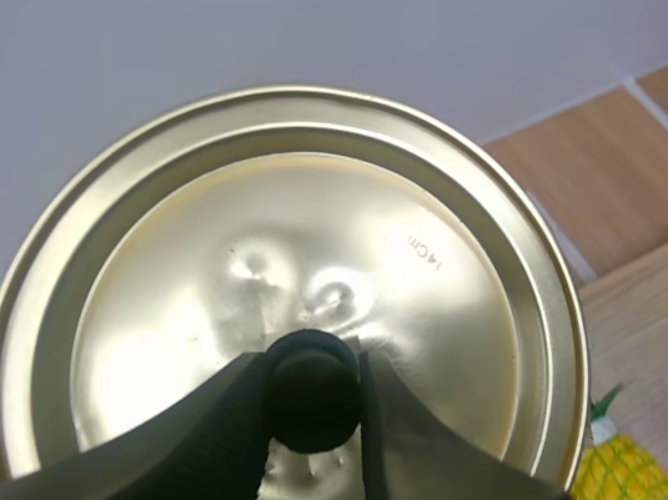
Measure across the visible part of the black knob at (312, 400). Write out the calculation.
Real size ≈ 3.0 cm
Edge pixels: (312, 331), (312, 453)
Size in pixels = 453 - 331 = 122 px
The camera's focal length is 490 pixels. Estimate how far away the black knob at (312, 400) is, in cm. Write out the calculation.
Depth = focal length · real size / size in pixels = 490 · 3.0 / 122 = 12.0 cm
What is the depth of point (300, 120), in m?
0.143
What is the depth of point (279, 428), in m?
0.117
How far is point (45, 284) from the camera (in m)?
0.136
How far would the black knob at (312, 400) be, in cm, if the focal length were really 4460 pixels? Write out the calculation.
Depth = focal length · real size / size in pixels = 4460 · 3.0 / 122 = 109.7 cm
